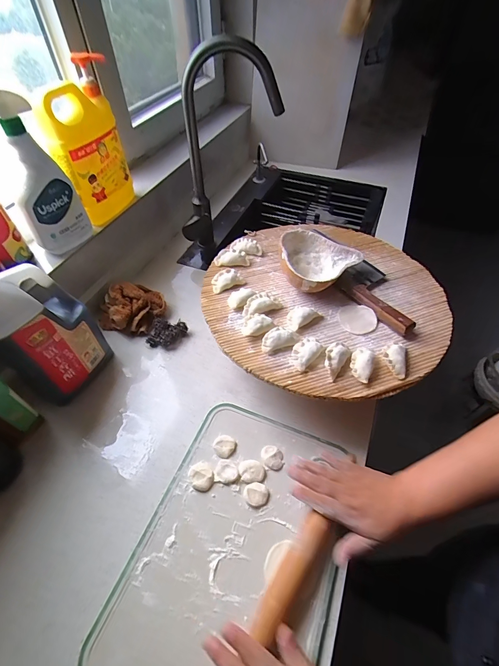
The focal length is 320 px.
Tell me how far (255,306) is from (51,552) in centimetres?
44.7

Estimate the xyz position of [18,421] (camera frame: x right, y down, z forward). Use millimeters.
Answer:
(-354, 136, 496)

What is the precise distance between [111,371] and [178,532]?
314mm

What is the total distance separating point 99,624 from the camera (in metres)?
0.383

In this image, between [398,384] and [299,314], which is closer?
[398,384]

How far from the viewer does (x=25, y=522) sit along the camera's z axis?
45.7 centimetres

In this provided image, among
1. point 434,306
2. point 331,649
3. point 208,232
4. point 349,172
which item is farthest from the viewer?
point 349,172

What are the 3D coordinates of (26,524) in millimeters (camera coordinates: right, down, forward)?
(-313, 269, 454)

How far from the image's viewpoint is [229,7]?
3.357 feet

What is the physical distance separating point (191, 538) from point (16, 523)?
0.824ft

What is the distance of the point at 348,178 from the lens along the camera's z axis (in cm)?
111.1

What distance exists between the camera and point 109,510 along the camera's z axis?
1.521 ft

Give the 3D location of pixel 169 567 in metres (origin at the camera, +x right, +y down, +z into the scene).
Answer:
(-0.104, 0.303, 0.418)

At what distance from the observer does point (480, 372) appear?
128.0 cm

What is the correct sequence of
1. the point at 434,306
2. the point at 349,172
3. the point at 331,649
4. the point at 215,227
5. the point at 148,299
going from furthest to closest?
the point at 349,172 > the point at 215,227 > the point at 148,299 > the point at 434,306 > the point at 331,649

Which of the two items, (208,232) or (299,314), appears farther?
(208,232)

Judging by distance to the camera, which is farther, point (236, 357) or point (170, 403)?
point (170, 403)

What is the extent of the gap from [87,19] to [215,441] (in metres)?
0.843

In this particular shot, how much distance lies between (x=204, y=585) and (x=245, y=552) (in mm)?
62

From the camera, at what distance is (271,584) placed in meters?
0.379

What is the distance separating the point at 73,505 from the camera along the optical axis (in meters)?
0.468

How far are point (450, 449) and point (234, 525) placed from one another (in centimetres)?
29.7

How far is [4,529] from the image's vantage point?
451 millimetres
